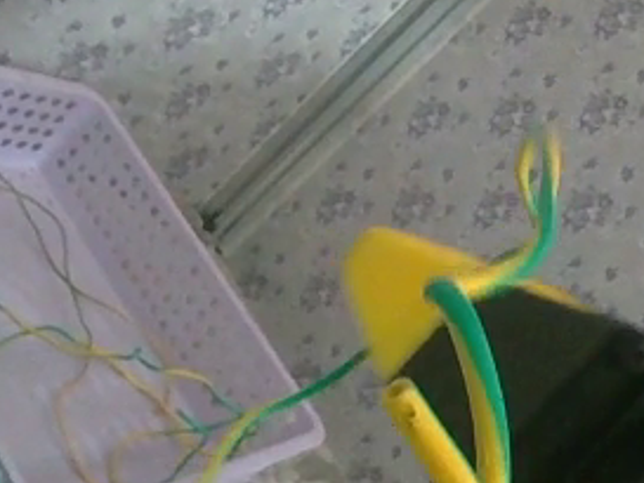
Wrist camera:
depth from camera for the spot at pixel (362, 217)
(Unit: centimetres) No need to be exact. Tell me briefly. 91 centimeters.
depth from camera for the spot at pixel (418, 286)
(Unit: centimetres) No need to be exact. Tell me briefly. 23 centimeters.
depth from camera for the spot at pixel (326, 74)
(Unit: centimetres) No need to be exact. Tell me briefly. 90 centimeters.
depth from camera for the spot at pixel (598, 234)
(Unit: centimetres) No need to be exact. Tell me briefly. 77 centimeters.
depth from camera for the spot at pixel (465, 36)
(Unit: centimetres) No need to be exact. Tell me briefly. 87 centimeters.
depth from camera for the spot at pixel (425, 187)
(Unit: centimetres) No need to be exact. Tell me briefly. 87 centimeters.
